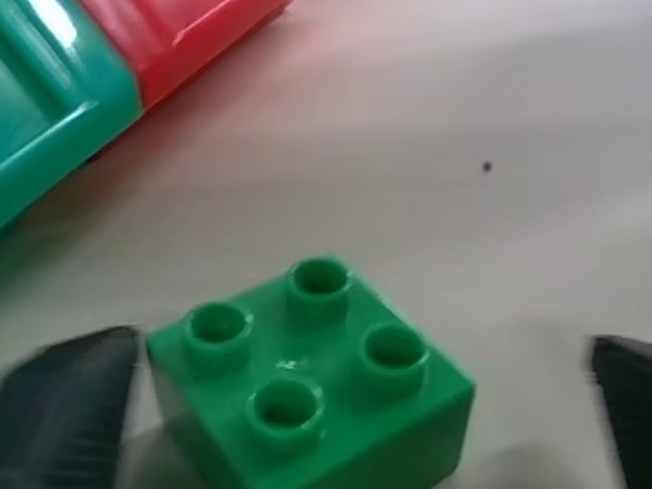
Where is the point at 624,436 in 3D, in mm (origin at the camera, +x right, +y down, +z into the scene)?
(38, 24, 93)

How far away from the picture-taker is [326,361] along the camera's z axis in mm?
104

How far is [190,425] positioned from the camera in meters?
0.102

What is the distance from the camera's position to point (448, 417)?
0.100 m

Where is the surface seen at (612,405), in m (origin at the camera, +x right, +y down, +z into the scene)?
(0.038, 0.021, 0.098)

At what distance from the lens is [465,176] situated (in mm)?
169

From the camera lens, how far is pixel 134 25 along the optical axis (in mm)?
140

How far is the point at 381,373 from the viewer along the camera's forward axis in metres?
0.097

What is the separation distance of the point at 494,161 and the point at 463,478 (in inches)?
3.36

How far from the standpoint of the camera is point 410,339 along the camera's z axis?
103 mm

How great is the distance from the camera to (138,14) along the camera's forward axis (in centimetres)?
14.1

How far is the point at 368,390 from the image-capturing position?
99 millimetres

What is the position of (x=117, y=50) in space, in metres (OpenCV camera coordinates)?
(-0.037, -0.034, 0.136)
